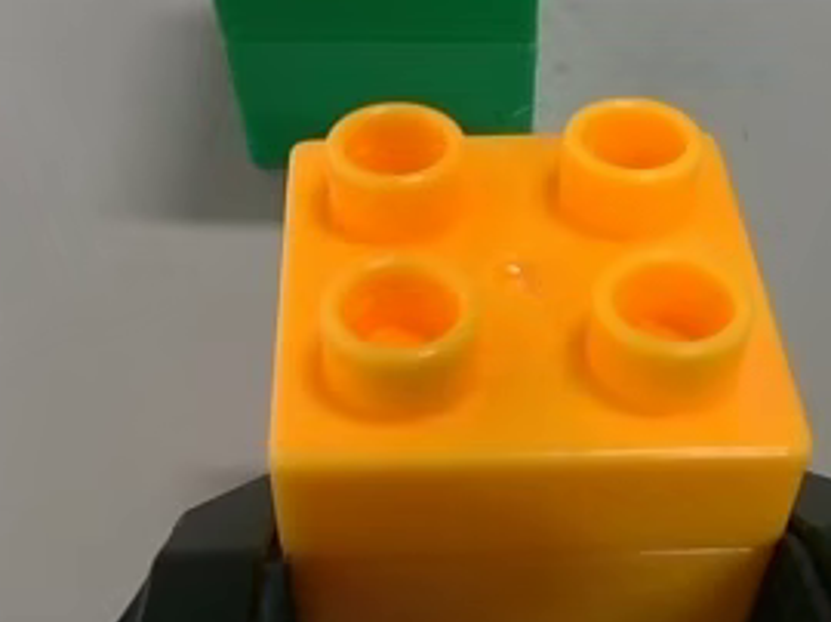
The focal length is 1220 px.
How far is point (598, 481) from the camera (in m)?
0.074
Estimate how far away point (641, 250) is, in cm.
7.9
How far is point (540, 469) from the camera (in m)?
0.073
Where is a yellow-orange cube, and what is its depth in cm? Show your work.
Pixel: (533, 444)
Opposite edges: (268, 439), (806, 425)
Size in pixels = √((806 − 268)² + (439 − 425)²) = 538 px
Actual size ≈ 3.3 cm
Depth = focal length × actual size / size in pixels = 1220 × 3.3 / 538 = 7.5 cm
